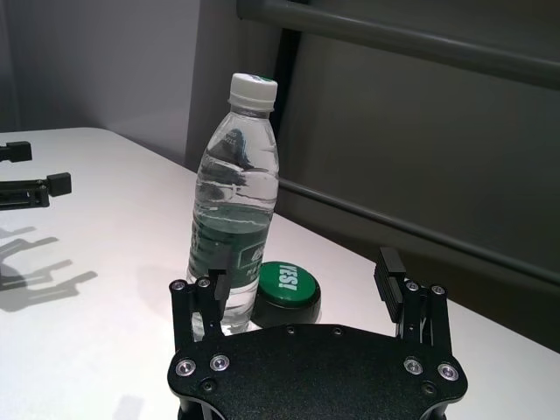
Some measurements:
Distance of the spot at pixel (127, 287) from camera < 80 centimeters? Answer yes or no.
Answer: Yes.
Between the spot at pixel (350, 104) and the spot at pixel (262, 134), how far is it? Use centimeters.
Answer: 55.6
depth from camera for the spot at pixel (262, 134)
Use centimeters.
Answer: 21.5
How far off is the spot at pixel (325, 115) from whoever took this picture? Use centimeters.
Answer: 75.1
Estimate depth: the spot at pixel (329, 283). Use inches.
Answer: 16.3
